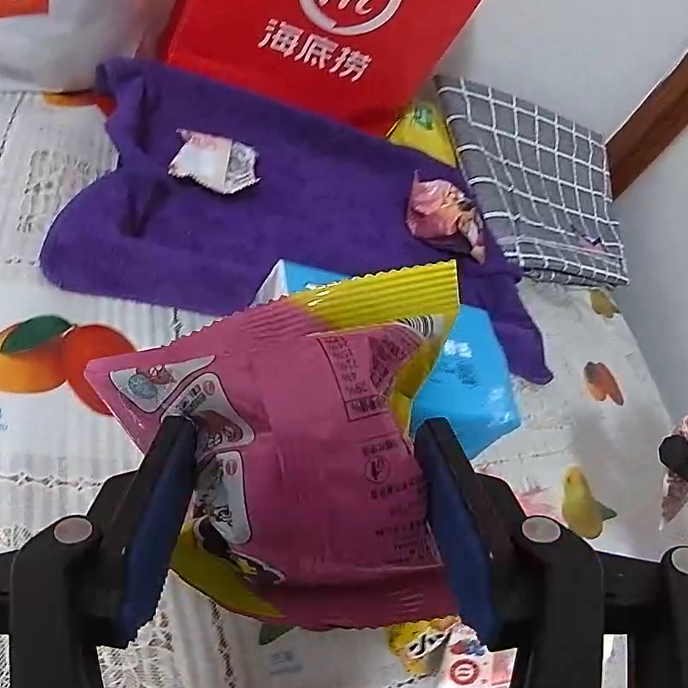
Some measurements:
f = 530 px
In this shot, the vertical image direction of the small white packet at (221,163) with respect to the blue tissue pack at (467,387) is up.
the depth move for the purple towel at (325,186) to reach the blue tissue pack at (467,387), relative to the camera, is closer
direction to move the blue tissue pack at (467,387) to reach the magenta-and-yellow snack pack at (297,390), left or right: left
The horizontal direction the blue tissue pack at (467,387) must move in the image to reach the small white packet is left.
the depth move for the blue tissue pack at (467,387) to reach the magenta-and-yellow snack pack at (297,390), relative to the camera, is closer
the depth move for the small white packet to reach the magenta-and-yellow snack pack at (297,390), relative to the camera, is closer
